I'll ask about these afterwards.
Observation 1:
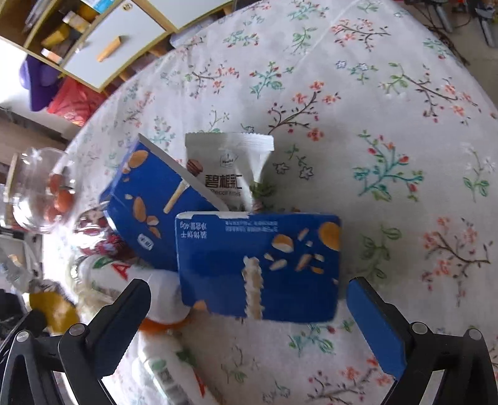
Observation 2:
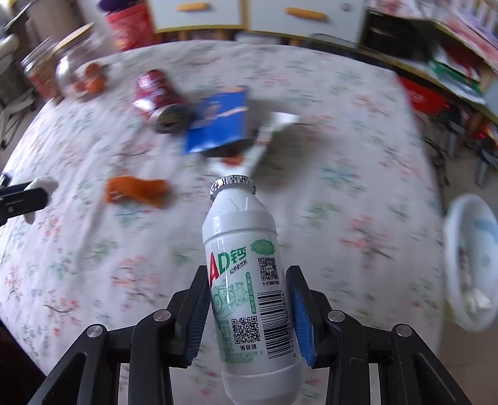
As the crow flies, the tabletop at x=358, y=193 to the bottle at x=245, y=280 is 0.169 m.
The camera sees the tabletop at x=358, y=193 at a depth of 0.205 m.
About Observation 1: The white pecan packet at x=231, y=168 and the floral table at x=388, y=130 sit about 0.127 m from each other.
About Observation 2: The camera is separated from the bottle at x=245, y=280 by 0.091 m.
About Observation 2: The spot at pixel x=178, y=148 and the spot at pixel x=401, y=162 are 0.269 m apart.
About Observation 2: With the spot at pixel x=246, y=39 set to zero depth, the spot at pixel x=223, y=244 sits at -0.532 m.
